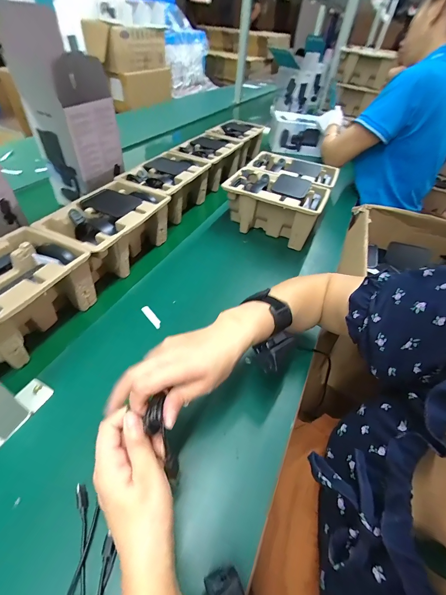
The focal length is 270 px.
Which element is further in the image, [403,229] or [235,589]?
[403,229]

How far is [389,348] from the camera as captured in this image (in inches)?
10.29

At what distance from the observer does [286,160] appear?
756 mm

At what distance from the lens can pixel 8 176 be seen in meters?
0.82

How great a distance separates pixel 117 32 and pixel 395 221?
6.474 ft

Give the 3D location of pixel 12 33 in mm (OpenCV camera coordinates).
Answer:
(-370, -463, 470)

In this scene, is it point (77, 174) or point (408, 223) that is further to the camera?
point (408, 223)

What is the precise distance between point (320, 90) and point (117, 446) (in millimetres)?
2935

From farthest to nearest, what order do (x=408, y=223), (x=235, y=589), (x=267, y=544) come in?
(x=408, y=223), (x=267, y=544), (x=235, y=589)

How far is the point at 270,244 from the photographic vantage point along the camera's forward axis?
66.8 cm

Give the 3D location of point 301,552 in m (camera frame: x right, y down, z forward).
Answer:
(0.086, 0.279, 0.293)

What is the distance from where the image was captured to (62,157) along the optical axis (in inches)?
23.91

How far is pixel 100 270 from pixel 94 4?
2578 mm

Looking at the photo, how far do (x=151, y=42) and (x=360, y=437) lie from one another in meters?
2.62

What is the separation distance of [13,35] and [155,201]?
0.36m

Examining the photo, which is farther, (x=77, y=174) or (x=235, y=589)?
(x=77, y=174)

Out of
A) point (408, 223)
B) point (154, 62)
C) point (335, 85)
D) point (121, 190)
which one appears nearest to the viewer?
point (121, 190)

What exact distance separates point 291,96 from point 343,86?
0.41 m

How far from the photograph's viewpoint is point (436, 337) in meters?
0.22

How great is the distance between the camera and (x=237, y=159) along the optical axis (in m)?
0.93

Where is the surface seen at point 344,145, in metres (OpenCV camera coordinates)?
(0.386, -0.481, 0.849)

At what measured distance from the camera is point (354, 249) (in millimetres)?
769

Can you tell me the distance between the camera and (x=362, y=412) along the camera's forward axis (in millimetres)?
275
